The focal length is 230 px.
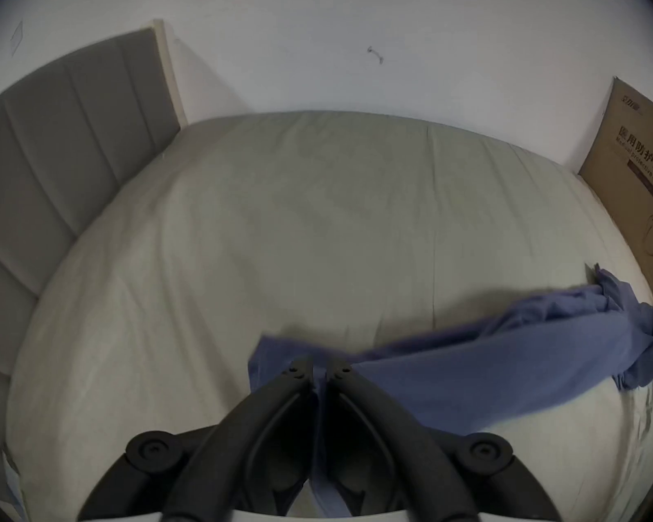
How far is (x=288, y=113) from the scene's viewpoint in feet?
1.648

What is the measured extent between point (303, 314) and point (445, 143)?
458mm

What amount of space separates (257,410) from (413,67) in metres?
0.705

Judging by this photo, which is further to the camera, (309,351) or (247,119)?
(247,119)

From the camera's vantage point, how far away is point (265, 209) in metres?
0.266

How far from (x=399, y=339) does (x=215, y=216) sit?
9.52 inches

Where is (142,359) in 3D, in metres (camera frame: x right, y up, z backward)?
(-0.161, -0.087, -0.150)

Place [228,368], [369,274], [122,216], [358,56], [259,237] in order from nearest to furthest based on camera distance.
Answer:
[228,368]
[369,274]
[259,237]
[122,216]
[358,56]

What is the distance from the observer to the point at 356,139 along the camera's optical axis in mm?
395

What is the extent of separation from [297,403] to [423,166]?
14.67 inches

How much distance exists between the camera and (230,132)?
1.438ft

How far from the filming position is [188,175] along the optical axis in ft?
1.070

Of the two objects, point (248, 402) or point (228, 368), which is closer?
point (248, 402)

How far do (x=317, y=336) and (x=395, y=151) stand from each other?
0.339m

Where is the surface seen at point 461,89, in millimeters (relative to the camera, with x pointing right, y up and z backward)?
(374, 467, -453)

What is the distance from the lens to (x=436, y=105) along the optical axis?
507 mm

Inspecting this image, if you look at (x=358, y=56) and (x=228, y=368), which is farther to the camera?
(x=358, y=56)

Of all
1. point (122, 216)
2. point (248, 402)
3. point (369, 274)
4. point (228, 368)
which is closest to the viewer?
point (248, 402)

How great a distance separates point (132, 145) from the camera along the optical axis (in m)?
0.384

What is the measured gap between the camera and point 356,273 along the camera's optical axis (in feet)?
0.694

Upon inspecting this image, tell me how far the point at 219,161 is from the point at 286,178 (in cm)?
14.6

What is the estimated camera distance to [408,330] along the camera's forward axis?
0.178m

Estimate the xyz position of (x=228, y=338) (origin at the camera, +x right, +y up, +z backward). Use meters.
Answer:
(-0.078, -0.063, -0.170)
